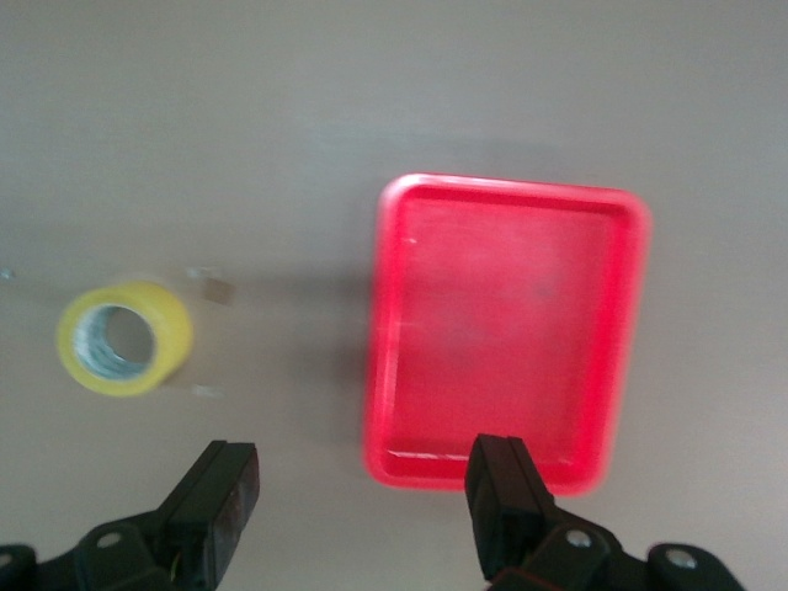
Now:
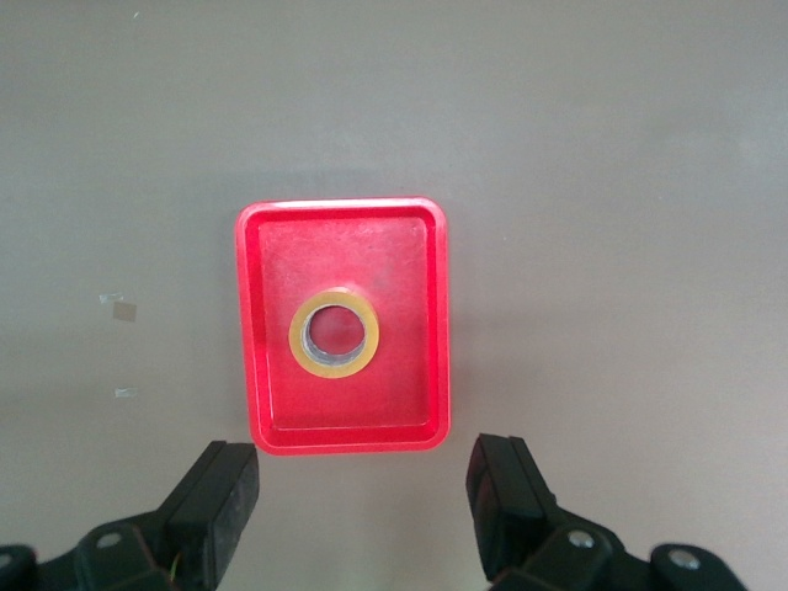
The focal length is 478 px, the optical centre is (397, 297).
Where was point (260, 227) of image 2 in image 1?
[407, 204]
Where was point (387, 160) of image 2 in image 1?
[578, 137]
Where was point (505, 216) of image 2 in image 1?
[708, 224]
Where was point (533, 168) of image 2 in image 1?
[755, 168]
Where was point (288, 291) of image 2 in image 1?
[429, 288]
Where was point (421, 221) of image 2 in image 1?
[610, 219]
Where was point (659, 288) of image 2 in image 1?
out of view
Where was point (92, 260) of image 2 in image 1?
[184, 222]
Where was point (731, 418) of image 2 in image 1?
out of view
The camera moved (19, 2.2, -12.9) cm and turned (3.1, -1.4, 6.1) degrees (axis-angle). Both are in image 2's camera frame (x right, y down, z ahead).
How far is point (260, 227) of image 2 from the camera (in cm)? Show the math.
In image 1: (407, 204)
Lens distortion: small
Corrected for the turn = (407, 204) rotated by (-3.1, 1.4, -6.1) degrees = (410, 229)
Parallax in x = 410 - 260 = 150 px
Pixels from centre = 410 - 397 = 13 px
Depth = (focal length · move right - pixels from centre · move ahead) / parallax = (478 · 19 - 13 · (-12.9)) / 150 = (9082 - (-167.7)) / 150 = 9249.7 / 150 = 61.7 cm
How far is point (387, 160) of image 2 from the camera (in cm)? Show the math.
In image 1: (578, 137)
Lens distortion: small
Corrected for the turn = (578, 137) rotated by (-3.1, 1.4, -6.1) degrees = (572, 145)
Parallax in x = 572 - 387 = 185 px
Pixels from centre = 572 - 397 = 175 px
Depth = (focal length · move right - pixels from centre · move ahead) / parallax = (478 · 19 - 175 · (-12.9)) / 185 = (9082 - (-2257.5)) / 185 = 11339.5 / 185 = 61.3 cm
